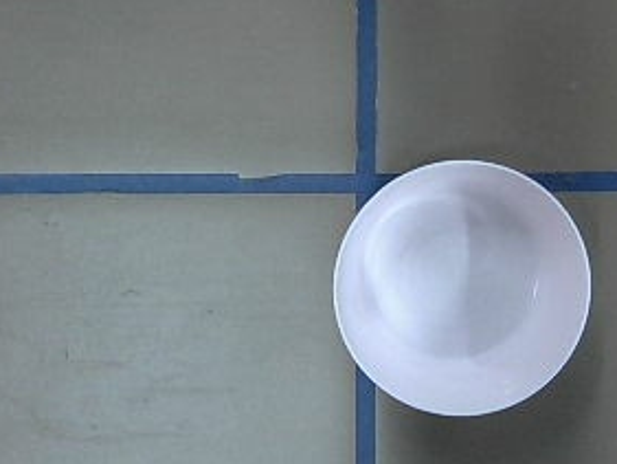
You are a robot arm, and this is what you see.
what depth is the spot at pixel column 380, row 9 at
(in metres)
That's 0.484 metres.
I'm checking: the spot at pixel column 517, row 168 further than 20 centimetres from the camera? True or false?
True
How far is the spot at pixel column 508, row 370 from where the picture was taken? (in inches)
The depth is 18.8 inches.
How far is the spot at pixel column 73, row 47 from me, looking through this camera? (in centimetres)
I'd estimate 49.3 centimetres.
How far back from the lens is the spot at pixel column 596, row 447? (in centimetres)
Around 50.7 centimetres.
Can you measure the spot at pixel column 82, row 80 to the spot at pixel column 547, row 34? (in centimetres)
It's about 22.3 centimetres.
